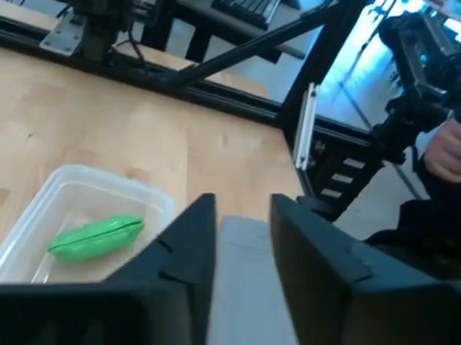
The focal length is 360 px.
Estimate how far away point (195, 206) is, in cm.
9.5
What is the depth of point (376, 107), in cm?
319.6
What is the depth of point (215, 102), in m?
0.63
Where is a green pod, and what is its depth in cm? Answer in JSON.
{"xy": [97, 237], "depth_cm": 32.2}
